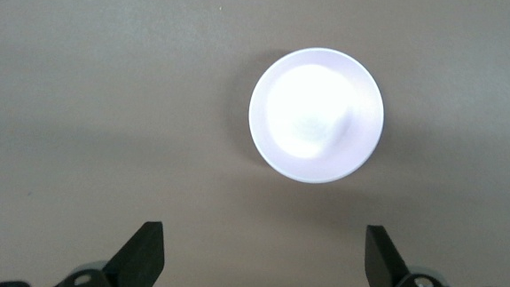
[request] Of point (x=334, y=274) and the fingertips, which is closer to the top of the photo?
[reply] the fingertips
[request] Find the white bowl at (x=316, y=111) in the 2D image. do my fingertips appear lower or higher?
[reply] lower
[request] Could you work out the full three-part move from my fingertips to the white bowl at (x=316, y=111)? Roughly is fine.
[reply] right 2 in, up 2 in, forward 7 in
